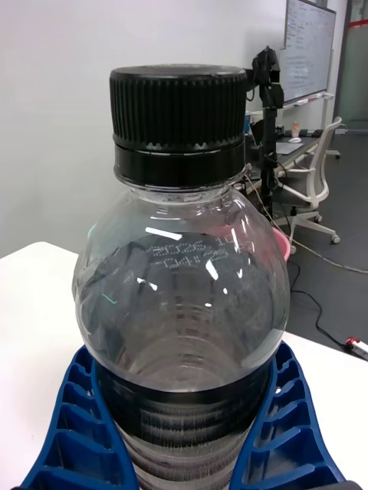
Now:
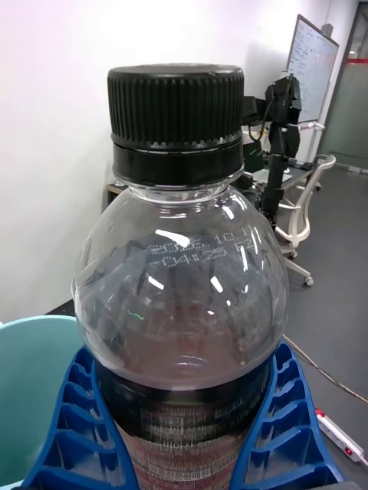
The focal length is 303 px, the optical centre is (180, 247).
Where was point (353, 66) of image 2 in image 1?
[358, 28]
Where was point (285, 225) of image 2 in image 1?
[303, 188]
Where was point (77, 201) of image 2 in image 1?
[115, 194]
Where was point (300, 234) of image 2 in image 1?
[319, 195]
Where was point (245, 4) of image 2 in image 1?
out of view
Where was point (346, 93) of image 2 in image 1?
[354, 57]
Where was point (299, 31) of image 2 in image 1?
[291, 8]
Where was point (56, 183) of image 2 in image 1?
[97, 180]
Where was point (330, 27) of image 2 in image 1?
out of view
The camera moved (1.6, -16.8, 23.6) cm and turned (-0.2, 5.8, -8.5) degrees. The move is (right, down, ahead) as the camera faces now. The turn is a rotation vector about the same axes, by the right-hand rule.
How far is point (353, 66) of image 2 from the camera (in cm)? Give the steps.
Match in image 1: (358, 28)
Lens distortion: too large to triangulate
Depth: about 537.8 cm
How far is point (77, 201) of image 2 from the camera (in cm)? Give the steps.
Match in image 1: (115, 194)
Lens distortion: small
With the camera's turn undone = (115, 194) rotated by (0.2, -5.8, 8.5) degrees = (91, 180)
Shift in y = 180 - 201 = -21 px
Pixels from centre = 180 - 247 = -67 px
Depth = (focal length * move down - pixels from centre * move ahead) / shift = (303 * (-16.8) - (-67) * 23.6) / (-21) = (-5090.4 - (-1581.2)) / (-21) = -3509.2 / (-21) = 167.1 cm
